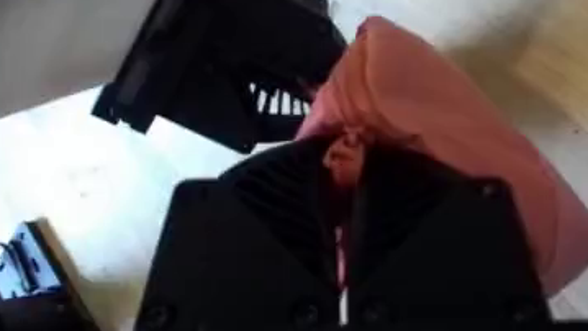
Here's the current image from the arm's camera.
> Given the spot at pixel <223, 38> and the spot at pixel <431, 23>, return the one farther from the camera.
spot at pixel <431, 23>
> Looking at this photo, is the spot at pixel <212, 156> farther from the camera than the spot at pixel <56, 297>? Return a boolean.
false
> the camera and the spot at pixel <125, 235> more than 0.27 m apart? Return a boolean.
true
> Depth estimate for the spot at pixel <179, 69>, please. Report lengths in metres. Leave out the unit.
0.256
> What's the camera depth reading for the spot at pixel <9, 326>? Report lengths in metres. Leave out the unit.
0.483
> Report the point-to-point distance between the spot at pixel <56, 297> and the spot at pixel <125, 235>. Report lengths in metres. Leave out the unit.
0.084
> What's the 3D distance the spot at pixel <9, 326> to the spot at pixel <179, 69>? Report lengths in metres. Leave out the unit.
0.324
